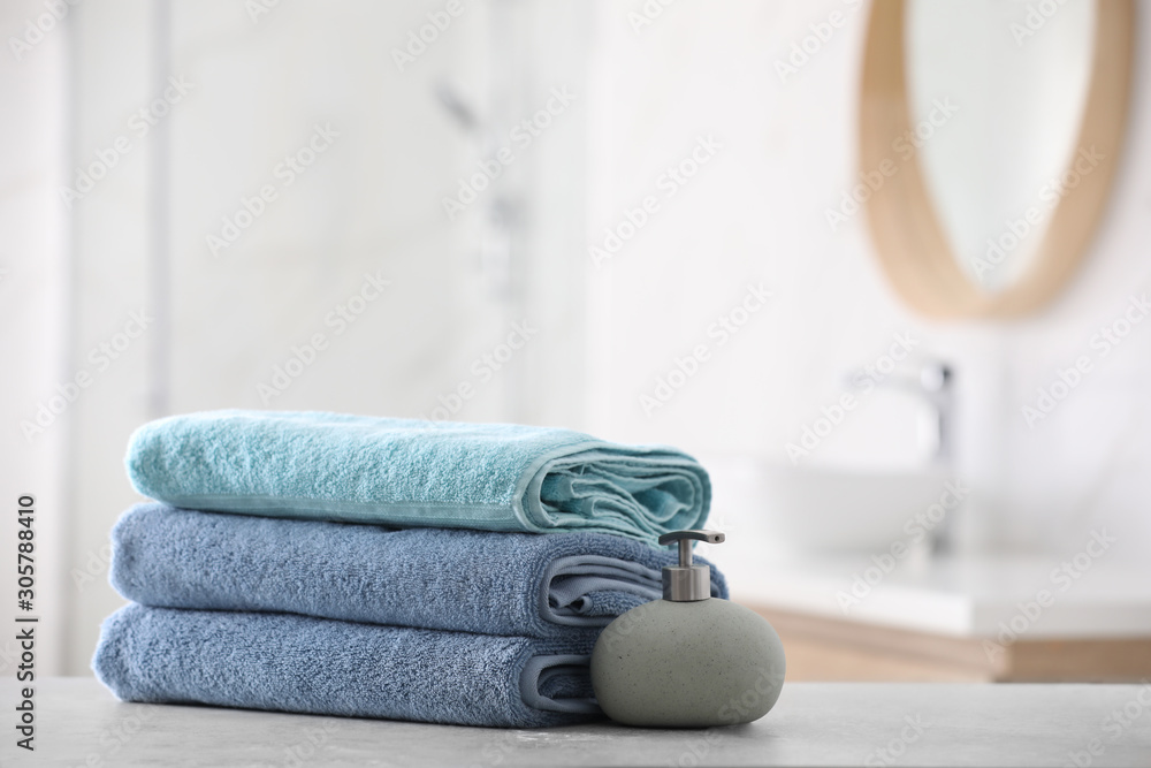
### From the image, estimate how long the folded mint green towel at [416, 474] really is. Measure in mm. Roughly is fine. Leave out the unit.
327

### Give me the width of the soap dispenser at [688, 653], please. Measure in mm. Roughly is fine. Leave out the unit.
104

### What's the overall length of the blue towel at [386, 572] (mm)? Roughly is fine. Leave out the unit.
339

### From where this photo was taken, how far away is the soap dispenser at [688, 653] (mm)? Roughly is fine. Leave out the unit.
1012

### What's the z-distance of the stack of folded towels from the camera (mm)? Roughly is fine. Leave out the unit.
1050

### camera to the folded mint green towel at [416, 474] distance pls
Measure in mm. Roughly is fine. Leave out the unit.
1049

